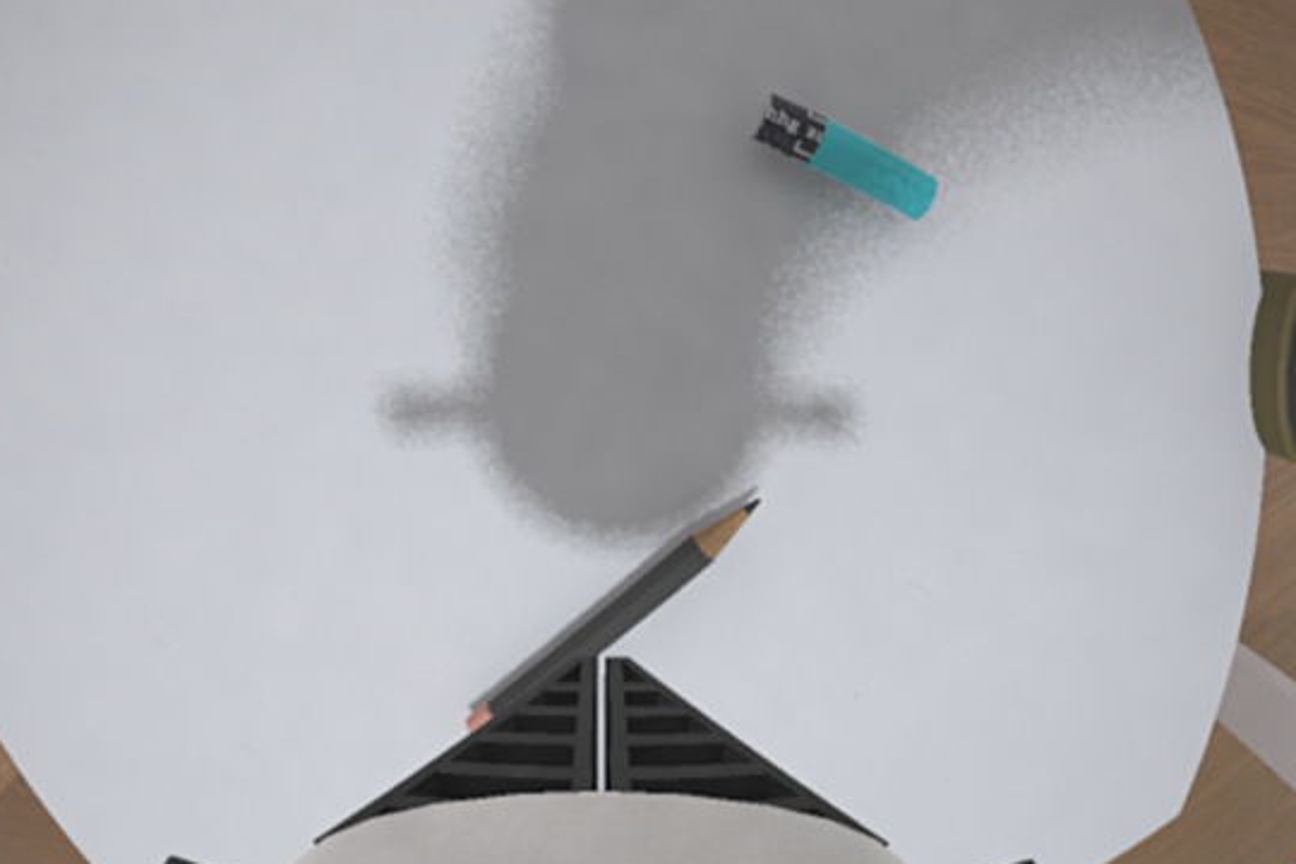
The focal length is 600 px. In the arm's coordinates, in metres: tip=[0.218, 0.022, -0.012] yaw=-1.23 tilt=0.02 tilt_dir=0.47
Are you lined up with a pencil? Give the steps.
Pencil: at (625, 608)
Spot straight below the gripper: (602, 558)
Error right in the picture ≈ 0.005 m
Error up in the picture ≈ -0.011 m
Picture right, in the arm's axes = (cos(yaw), sin(yaw)) = (cos(-1.23), sin(-1.23)) = (0.334, -0.942)
Picture up, in the arm's axes = (-sin(yaw), cos(yaw)) = (0.942, 0.334)
Move = error right * picture right + error up * picture up = 0.005 * (0.334, -0.942) + (-0.011) * (0.942, 0.334) = (-0.009, -0.008) m
Target = tip + move = (0.218, 0.022) + (-0.009, -0.008) = (0.209, 0.014) m
Distance to move = sqrt((-0.009)^2 + (-0.008)^2) = 0.012 m
Lined up (within 0.02 m)? 0.012 < 0.02, so yes
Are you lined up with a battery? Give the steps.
Battery: at (846, 157)
Spot straight below the gripper: (602, 558)
Error right in the picture ≈ 0.060 m
Error up in the picture ≈ 0.111 m
Picture right, in the arm's axes = (cos(yaw), sin(yaw)) = (cos(-1.23), sin(-1.23)) = (0.334, -0.942)
Picture up, in the arm's axes = (-sin(yaw), cos(yaw)) = (0.942, 0.334)
Move = error right * picture right + error up * picture up = 0.060 * (0.334, -0.942) + 0.111 * (0.942, 0.334) = (0.125, -0.019) m
Target = tip + move = (0.218, 0.022) + (0.125, -0.019) = (0.343, 0.003) m
Distance to move = sqrt(0.125^2 + (-0.019)^2) = 0.126 m
Lined up (within 0.02 m)? 0.126 >= 0.02, so no
